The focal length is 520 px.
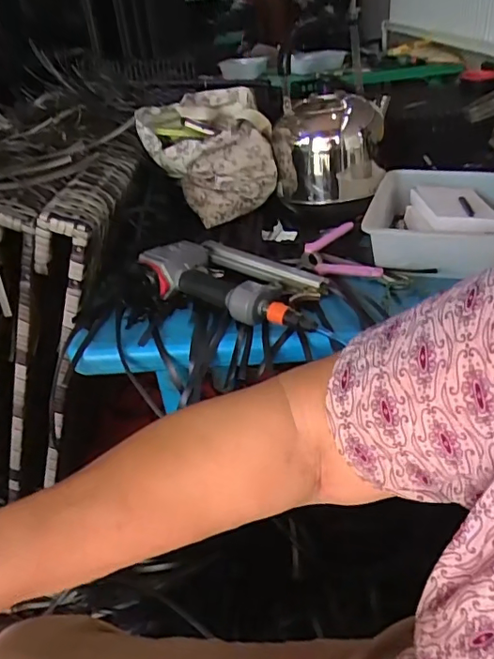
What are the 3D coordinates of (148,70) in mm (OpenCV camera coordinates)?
(-459, -1209, 2453)

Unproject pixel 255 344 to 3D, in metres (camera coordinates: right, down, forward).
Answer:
(0.011, 0.020, 0.661)

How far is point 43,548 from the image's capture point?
0.247m

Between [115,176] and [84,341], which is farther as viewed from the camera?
[115,176]

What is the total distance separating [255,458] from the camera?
11.94 inches

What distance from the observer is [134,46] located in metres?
2.471

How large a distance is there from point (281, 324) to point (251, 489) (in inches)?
14.49

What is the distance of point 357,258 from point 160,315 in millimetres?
314

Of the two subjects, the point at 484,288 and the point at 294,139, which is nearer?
the point at 484,288

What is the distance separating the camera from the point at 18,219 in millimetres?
662

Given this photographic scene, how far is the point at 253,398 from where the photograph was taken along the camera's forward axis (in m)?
0.327

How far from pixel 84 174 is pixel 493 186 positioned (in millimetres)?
651

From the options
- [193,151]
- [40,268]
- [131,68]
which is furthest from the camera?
[131,68]

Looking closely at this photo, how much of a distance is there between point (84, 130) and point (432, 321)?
0.861 meters

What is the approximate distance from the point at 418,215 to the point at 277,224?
231mm

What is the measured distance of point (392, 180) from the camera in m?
0.897

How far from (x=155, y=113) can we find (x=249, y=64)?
170.9 cm

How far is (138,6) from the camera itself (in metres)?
2.406

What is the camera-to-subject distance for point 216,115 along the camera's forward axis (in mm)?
1046

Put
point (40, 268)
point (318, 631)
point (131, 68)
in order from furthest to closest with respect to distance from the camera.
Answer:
point (131, 68) > point (318, 631) > point (40, 268)

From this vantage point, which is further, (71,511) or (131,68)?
(131,68)

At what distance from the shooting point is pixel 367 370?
280mm

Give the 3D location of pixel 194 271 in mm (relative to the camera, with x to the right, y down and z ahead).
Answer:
(-74, -82, 742)
